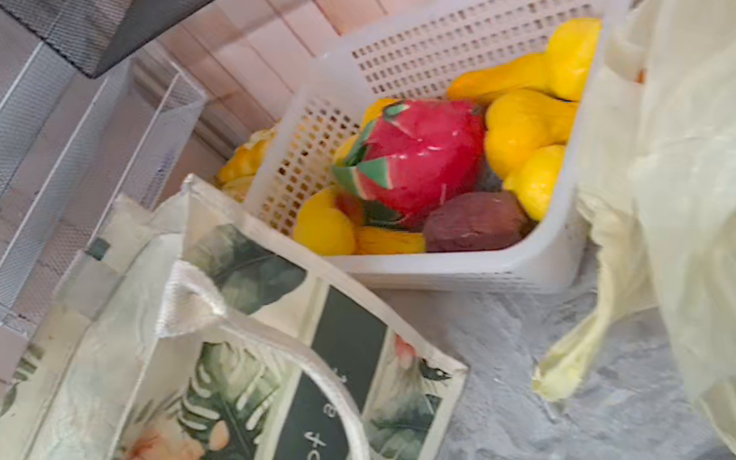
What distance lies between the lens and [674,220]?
242 mm

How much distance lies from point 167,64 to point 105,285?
38.0 cm

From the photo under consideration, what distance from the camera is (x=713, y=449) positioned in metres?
0.33

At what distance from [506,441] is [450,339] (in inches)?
3.92

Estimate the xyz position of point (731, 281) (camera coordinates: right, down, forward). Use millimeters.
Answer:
(140, 20, 237)

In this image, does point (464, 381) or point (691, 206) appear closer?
point (691, 206)

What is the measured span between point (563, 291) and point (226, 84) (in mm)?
542

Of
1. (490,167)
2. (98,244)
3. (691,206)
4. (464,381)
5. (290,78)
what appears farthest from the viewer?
(290,78)

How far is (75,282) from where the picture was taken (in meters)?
0.41

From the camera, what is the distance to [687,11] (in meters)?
0.25

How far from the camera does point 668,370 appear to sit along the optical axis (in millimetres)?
372

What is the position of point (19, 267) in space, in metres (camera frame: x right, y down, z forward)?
(-0.365, 0.039, 0.623)

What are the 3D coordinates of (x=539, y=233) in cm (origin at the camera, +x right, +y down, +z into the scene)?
(9.9, 0.4, 35.6)

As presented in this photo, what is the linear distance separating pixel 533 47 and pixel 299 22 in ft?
0.88

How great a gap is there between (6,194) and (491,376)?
1.743 feet

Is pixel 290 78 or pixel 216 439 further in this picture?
pixel 290 78

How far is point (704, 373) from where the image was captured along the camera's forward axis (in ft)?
0.83

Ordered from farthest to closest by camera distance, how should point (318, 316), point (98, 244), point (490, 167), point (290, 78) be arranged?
point (290, 78)
point (490, 167)
point (98, 244)
point (318, 316)

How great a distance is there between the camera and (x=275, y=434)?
0.35 meters

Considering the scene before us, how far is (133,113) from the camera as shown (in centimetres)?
71.5

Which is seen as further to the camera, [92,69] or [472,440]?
[92,69]

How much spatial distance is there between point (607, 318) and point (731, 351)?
48mm

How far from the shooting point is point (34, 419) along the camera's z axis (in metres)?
0.39
